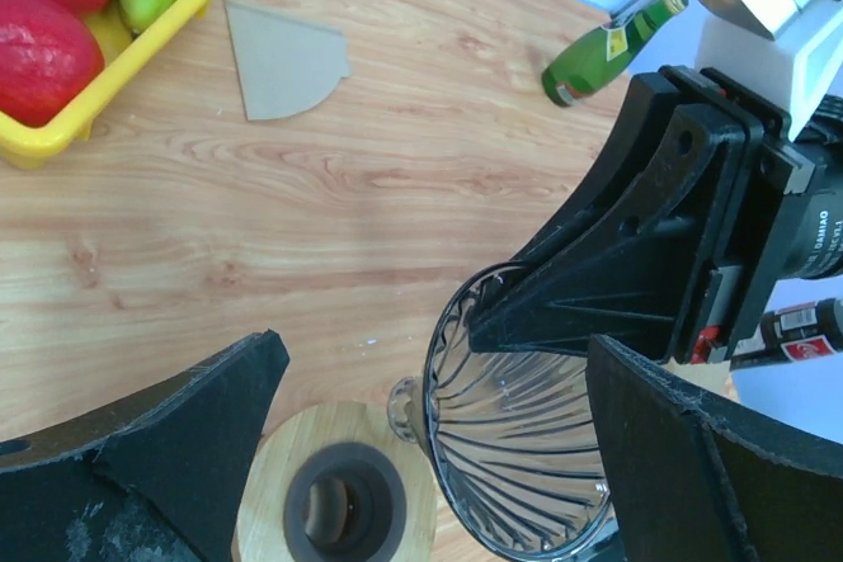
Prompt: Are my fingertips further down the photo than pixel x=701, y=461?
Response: no

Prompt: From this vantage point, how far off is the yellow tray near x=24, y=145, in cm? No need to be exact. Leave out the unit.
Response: 29

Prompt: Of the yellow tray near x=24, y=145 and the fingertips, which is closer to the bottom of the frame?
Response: the fingertips

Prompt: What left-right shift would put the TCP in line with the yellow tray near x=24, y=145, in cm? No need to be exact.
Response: 22 left

